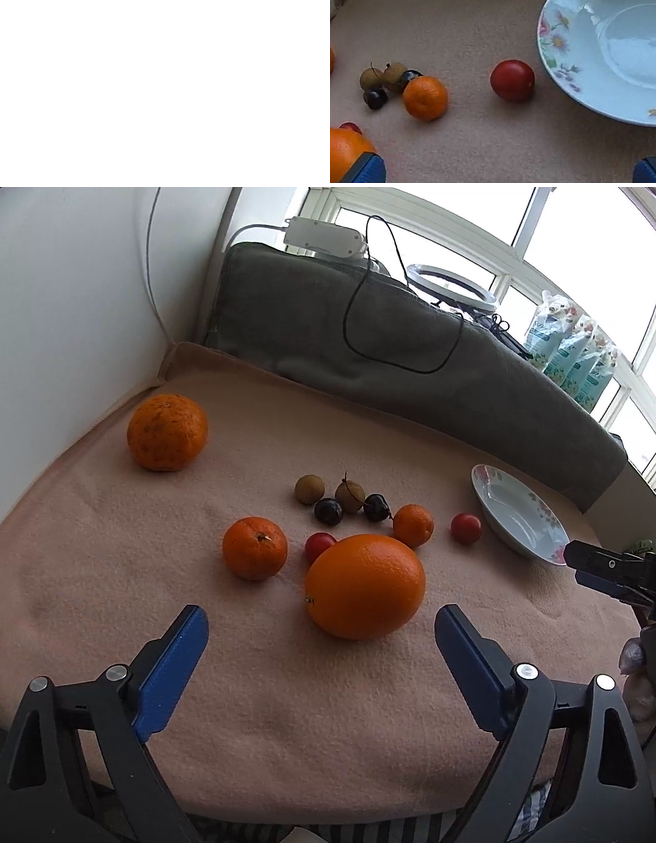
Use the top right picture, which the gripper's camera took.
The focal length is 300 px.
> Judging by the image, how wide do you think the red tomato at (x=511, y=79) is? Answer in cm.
3.3 centimeters
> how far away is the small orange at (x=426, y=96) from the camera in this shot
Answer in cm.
22.9 centimeters
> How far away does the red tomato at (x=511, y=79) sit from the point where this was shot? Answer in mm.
215 millimeters
